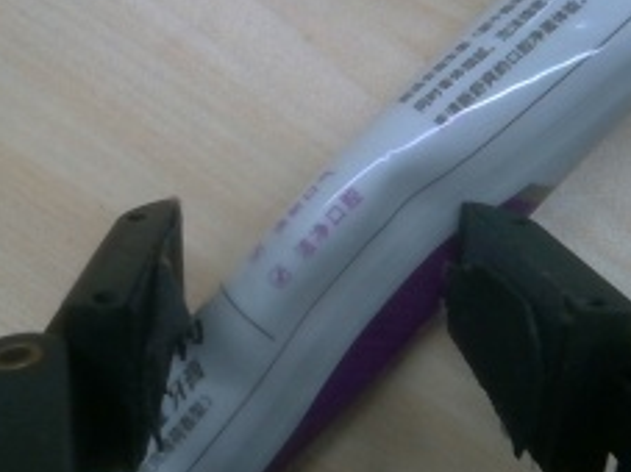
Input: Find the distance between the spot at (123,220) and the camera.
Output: Around 9.0 centimeters
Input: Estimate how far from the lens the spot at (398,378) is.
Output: Around 12.6 centimeters
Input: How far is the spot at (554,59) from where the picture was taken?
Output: Around 10.4 centimeters
